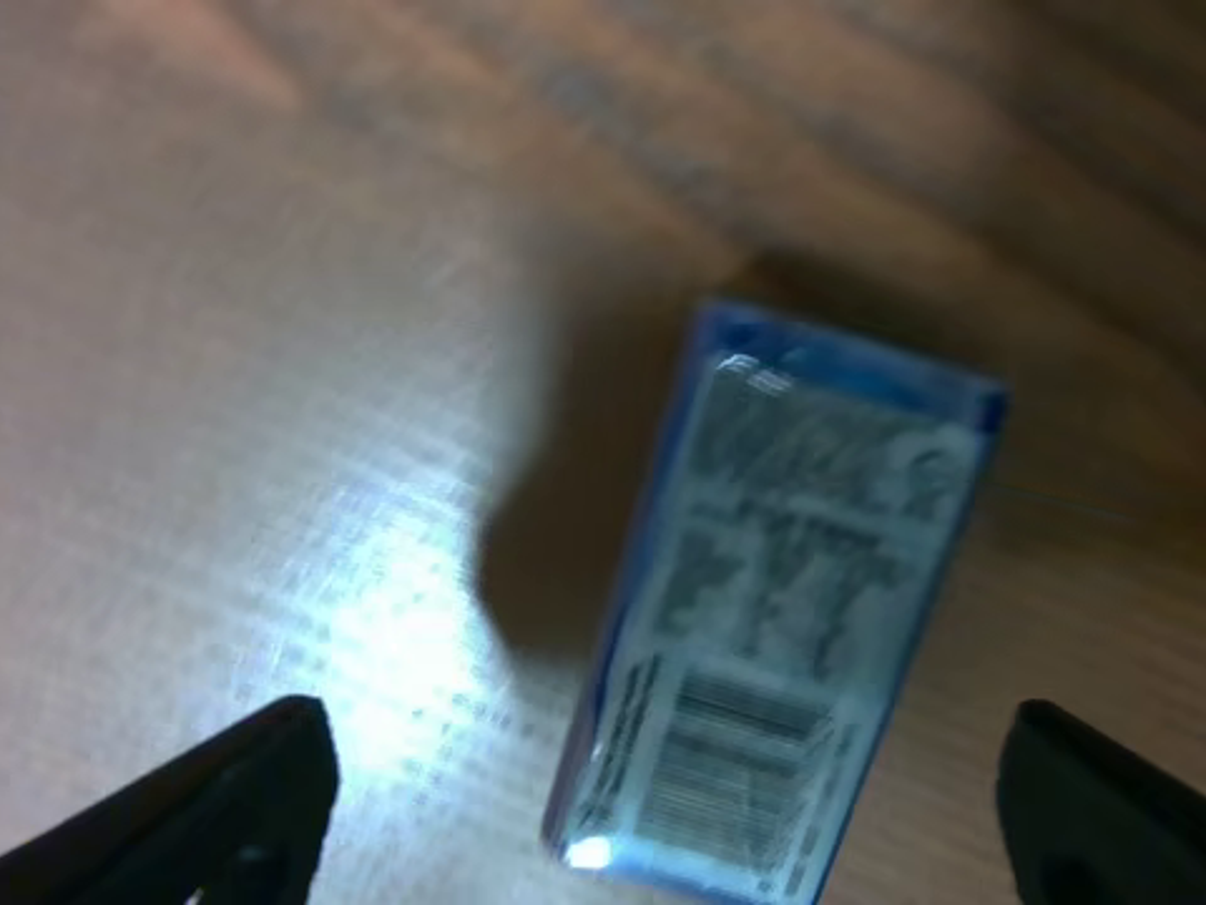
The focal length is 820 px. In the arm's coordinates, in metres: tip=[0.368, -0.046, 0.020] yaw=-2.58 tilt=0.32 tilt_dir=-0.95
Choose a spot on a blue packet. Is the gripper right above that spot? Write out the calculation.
Blue packet: at (792, 617)
Spot straight below the gripper: (652, 710)
Gap right in the picture: about 0.017 m
Gap up in the picture: about 0.013 m
Picture right, in the arm's axes = (cos(yaw), sin(yaw)) = (cos(-2.58), sin(-2.58)) = (-0.846, -0.533)
Picture up, in the arm's axes = (-sin(yaw), cos(yaw)) = (0.533, -0.846)
Move = gap right * picture right + gap up * picture up = 0.017 * (-0.846, -0.533) + 0.013 * (0.533, -0.846) = (-0.007, -0.020) m
New position = tip + move = (0.368, -0.046) + (-0.007, -0.020) = (0.361, -0.066) m
Length of the move = sqrt((-0.007)^2 + (-0.020)^2) = 0.021 m
Lined up (within 0.02 m)? 0.021 >= 0.02, so no
